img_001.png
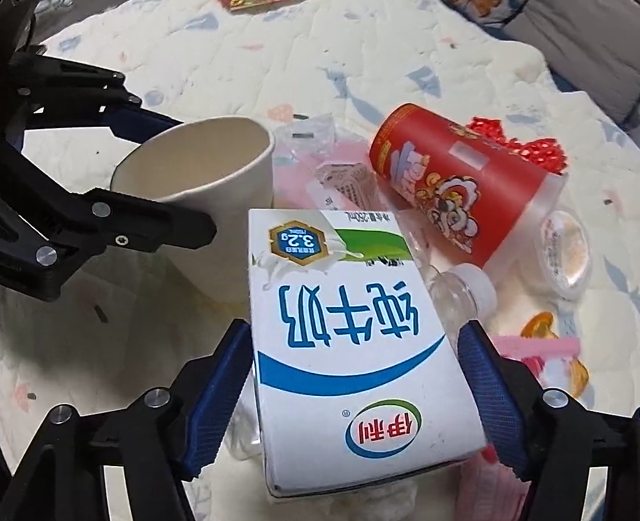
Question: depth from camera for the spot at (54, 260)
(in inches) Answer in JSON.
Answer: {"result_in": 3.4}

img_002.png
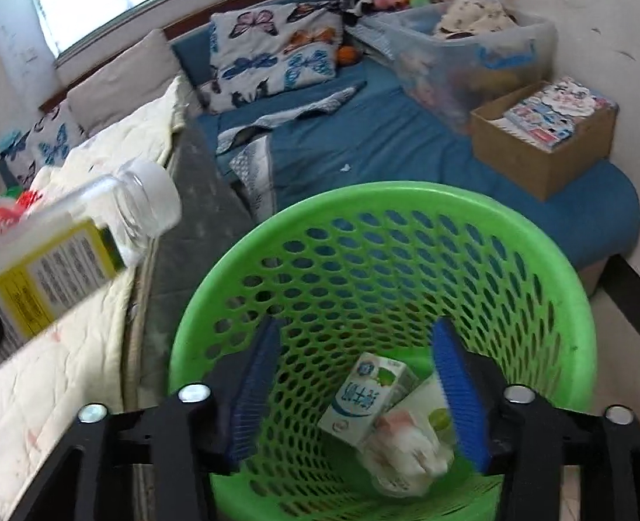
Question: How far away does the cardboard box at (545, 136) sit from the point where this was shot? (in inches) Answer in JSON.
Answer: {"result_in": 21.8}

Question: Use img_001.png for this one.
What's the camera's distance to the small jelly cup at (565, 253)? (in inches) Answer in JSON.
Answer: {"result_in": 8.4}

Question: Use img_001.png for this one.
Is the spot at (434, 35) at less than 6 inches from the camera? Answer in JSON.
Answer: {"result": false}

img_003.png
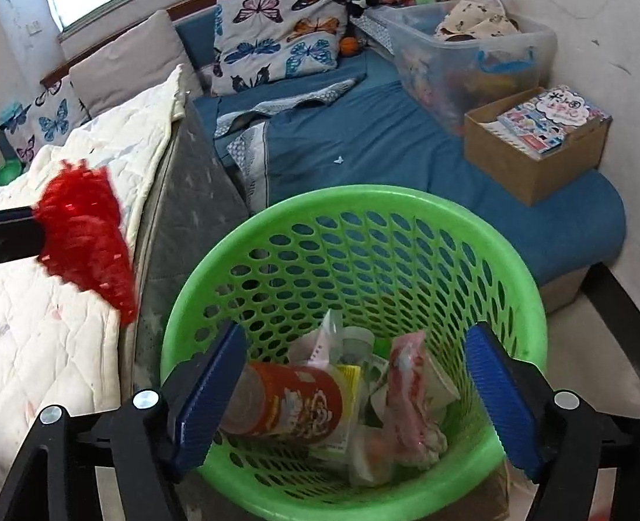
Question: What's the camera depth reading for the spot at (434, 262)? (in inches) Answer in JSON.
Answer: {"result_in": 12.4}

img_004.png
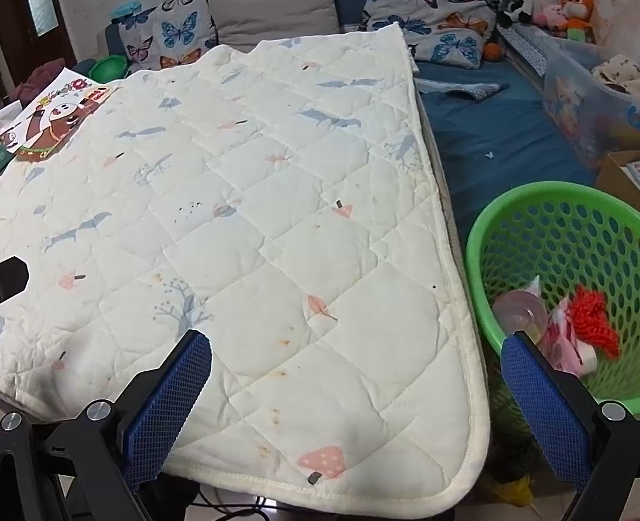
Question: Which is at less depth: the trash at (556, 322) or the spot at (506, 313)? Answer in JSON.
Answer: {"result": "spot at (506, 313)"}

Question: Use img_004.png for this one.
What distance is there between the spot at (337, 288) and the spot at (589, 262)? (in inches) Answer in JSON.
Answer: {"result_in": 13.8}

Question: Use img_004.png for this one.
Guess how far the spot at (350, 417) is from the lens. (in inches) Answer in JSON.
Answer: {"result_in": 7.7}

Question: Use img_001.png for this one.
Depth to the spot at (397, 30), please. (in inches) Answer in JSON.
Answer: {"result_in": 14.6}

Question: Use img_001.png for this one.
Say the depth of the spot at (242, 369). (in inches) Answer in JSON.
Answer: {"result_in": 4.1}

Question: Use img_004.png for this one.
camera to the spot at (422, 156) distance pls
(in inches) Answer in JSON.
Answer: {"result_in": 13.3}

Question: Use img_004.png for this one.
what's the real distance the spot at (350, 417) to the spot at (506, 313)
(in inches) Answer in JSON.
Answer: {"result_in": 6.7}

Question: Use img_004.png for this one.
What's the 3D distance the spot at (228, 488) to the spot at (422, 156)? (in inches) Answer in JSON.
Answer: {"result_in": 12.9}

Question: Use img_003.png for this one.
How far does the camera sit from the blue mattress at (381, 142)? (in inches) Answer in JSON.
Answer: {"result_in": 32.2}

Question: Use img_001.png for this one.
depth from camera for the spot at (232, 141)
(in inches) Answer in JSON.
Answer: {"result_in": 6.7}

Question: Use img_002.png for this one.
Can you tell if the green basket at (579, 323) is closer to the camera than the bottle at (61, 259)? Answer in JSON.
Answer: {"result": false}

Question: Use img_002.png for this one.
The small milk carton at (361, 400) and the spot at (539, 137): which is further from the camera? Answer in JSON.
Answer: {"result": "spot at (539, 137)"}

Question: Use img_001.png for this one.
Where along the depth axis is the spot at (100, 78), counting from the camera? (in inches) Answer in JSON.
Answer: {"result_in": 5.9}

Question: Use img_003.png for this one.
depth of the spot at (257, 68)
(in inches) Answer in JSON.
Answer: {"result_in": 51.4}

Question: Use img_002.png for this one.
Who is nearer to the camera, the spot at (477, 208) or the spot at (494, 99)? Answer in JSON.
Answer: {"result": "spot at (477, 208)"}

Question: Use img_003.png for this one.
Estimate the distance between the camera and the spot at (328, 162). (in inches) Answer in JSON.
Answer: {"result_in": 32.5}

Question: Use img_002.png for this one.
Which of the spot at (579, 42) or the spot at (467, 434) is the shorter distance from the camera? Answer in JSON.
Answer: {"result": "spot at (467, 434)"}

